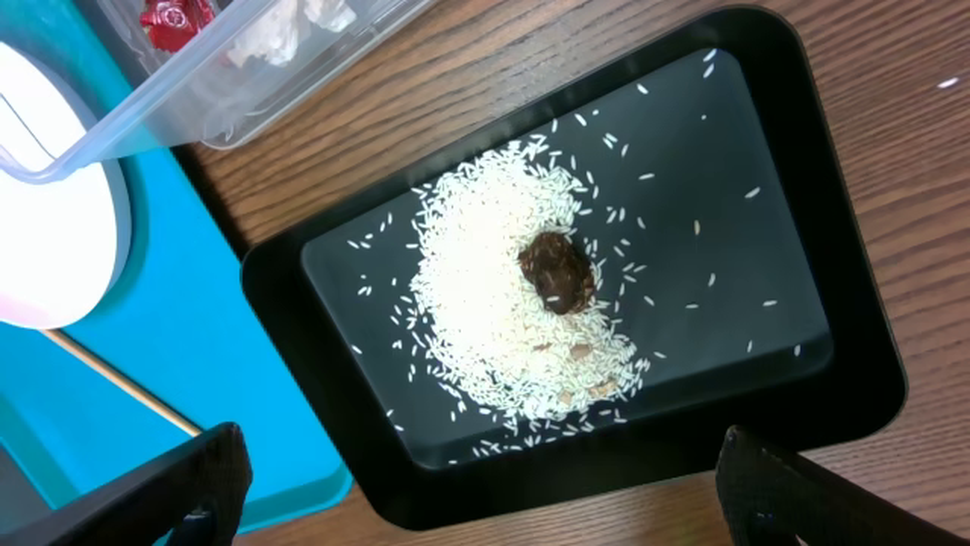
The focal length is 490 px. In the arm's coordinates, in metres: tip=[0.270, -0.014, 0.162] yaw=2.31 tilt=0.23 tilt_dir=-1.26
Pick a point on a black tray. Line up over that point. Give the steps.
Black tray: pixel (816, 396)
Where the gripper would land: (550, 237)
Error right in the image ~ 0.133 m
Error up in the image ~ -0.070 m
Image right, in the arm's axes = (cos(yaw), sin(yaw)) = (cos(2.31), sin(2.31)) = (-0.674, 0.739)
Image up, in the arm's axes = (-sin(yaw), cos(yaw)) = (-0.739, -0.674)
Move = error right * image right + error up * image up = 0.133 * (-0.674, 0.739) + (-0.070) * (-0.739, -0.674) = (-0.038, 0.145) m
New position = tip + move = (0.270, -0.014) + (-0.038, 0.145) = (0.232, 0.131) m
Length of the move = sqrt((-0.038)**2 + 0.145**2) = 0.150 m
Lined up before the move (within 0.02 m)? 0.150 >= 0.02, so no
